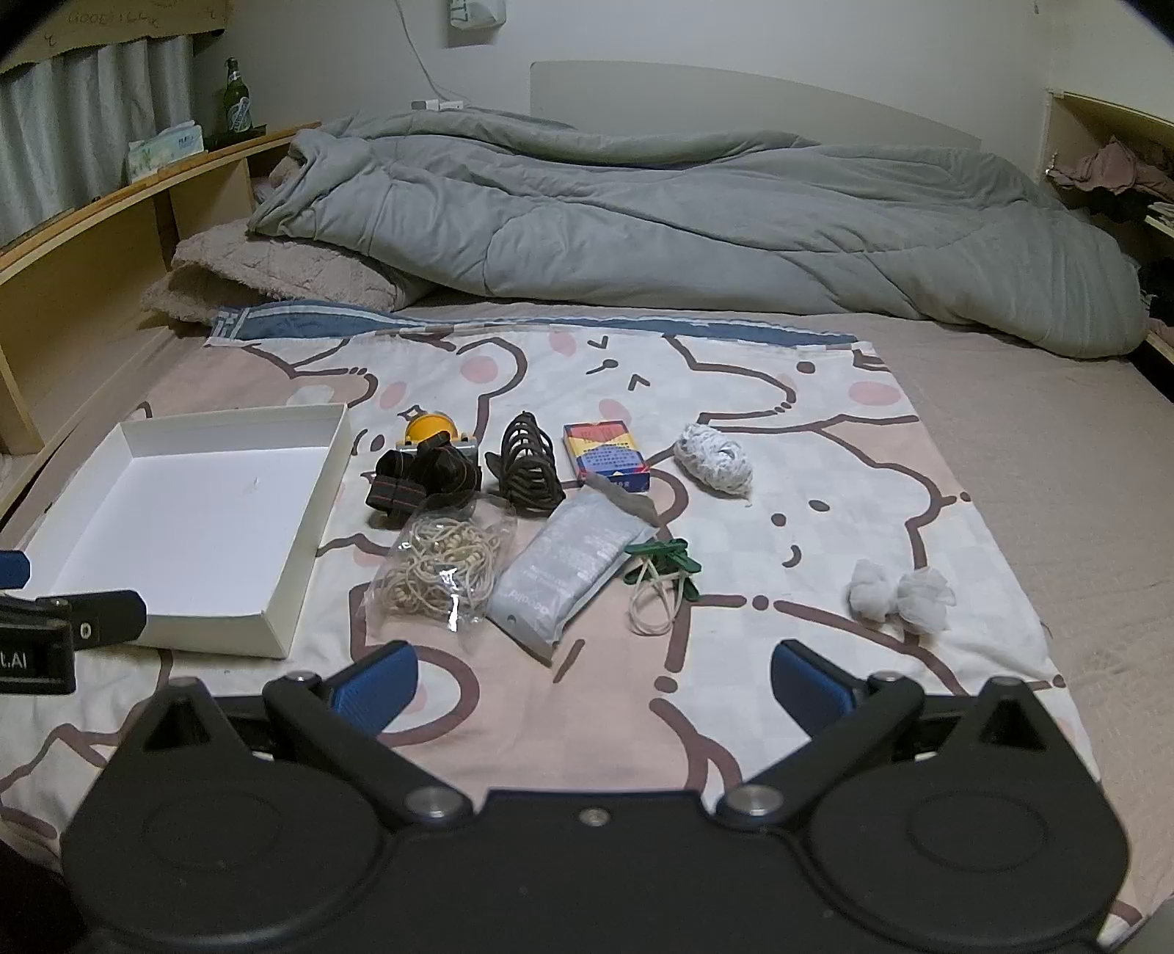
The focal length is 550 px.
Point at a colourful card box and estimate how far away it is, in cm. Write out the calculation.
Location: (604, 456)
Endpoints: (570, 460), (641, 455)
Size in pixels = √((641 - 570)² + (460 - 455)²) = 71 px
Actual size ≈ 6.3 cm
Distance = focal length · actual size / size in pixels = 550 · 6.3 / 71 = 48.8 cm
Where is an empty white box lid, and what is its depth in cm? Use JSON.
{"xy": [293, 579], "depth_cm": 35.3}
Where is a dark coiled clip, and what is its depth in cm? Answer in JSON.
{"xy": [529, 458], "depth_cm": 40.9}
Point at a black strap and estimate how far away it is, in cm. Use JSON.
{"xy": [425, 458], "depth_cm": 42.7}
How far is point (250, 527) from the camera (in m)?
0.42
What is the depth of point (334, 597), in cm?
37.2
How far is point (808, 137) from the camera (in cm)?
97.3
